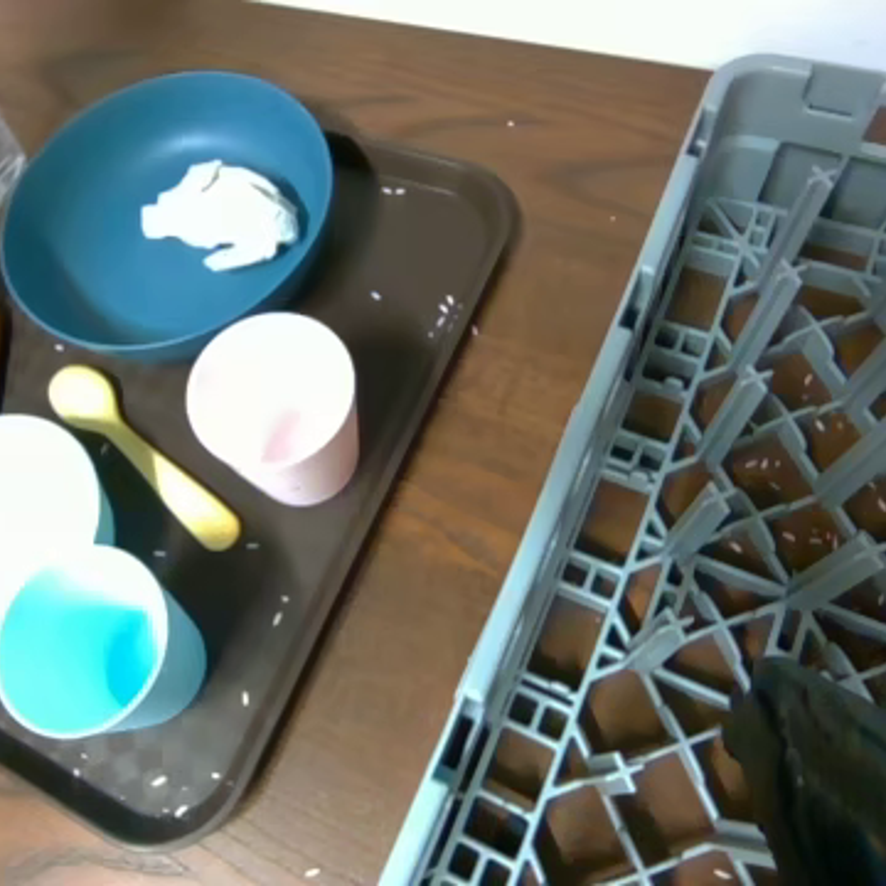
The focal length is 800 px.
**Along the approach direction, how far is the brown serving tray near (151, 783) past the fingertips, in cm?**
20.3 centimetres.

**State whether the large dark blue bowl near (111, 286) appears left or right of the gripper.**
Left.

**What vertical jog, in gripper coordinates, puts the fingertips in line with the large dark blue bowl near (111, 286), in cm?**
Down 5.0 centimetres.

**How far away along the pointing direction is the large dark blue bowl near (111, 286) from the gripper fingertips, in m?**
0.423 metres.

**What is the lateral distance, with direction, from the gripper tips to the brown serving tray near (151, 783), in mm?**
Left 87 millimetres.

